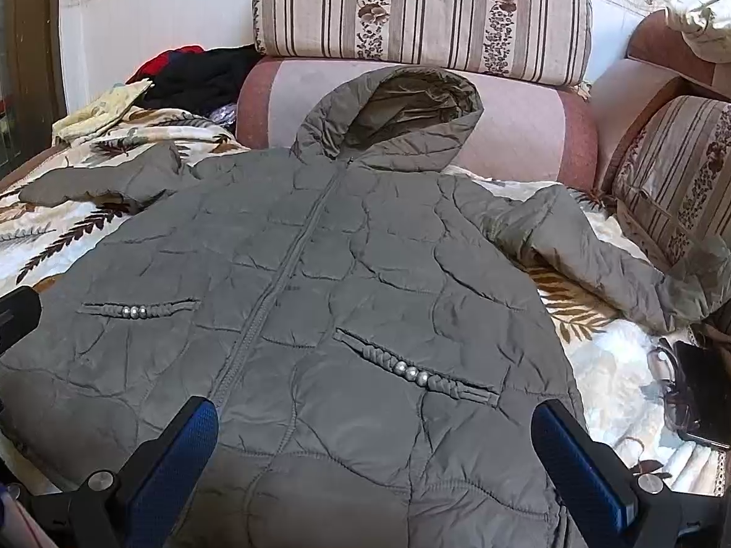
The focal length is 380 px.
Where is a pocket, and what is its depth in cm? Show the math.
Pixel: (403, 367)
Edge pixels: (337, 340), (497, 403)
Apparent size = √((497 − 337)² + (403 − 340)²) = 172 px
Actual size ≈ 13.8 cm
Depth = focal length × actual size / apparent size = 380 × 13.8 / 172 = 30.5 cm
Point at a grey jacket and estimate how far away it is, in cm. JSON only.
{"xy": [335, 289], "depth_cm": 36.4}
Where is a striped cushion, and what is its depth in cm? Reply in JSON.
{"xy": [413, 2], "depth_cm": 62.1}
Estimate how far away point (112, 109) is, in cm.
75.2
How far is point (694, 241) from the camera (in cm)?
44.1
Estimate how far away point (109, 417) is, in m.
0.214
